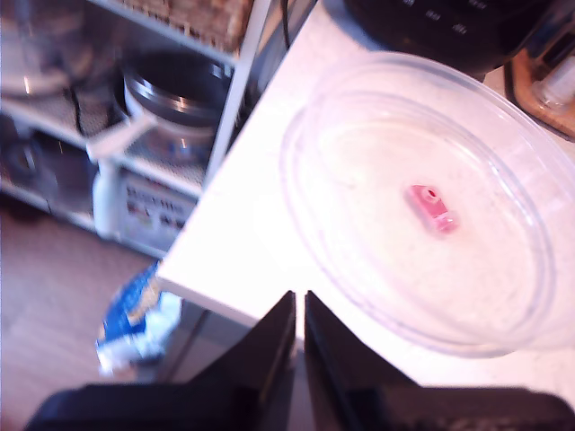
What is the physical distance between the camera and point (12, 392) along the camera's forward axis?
910mm

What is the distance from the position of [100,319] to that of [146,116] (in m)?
0.616

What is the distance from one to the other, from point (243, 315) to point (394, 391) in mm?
204

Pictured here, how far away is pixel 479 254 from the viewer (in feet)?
1.134

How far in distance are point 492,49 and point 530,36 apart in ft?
0.148

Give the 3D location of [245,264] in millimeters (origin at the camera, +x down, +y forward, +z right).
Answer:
(32, 269, -31)

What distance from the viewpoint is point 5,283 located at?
1.026 meters

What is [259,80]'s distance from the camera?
65.5 centimetres

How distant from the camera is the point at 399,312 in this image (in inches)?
11.35

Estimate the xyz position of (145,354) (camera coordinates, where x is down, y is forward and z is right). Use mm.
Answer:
(297, 879, -314)

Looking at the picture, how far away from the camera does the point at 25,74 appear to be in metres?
0.756

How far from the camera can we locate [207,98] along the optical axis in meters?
0.739

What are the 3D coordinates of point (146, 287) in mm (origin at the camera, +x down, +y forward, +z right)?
(166, 942, -335)

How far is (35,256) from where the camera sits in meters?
1.081

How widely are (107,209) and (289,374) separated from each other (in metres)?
0.963

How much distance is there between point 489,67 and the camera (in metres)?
0.463

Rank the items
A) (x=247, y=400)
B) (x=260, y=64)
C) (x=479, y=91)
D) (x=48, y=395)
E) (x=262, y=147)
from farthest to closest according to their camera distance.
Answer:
(x=48, y=395) → (x=260, y=64) → (x=479, y=91) → (x=262, y=147) → (x=247, y=400)

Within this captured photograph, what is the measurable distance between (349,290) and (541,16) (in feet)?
1.190

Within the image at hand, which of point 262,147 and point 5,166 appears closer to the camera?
point 262,147

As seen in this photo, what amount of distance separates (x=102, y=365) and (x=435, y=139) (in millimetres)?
942

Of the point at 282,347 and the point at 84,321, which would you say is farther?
the point at 84,321

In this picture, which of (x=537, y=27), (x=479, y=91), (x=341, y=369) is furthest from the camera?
(x=479, y=91)

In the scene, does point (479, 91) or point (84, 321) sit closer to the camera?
point (479, 91)
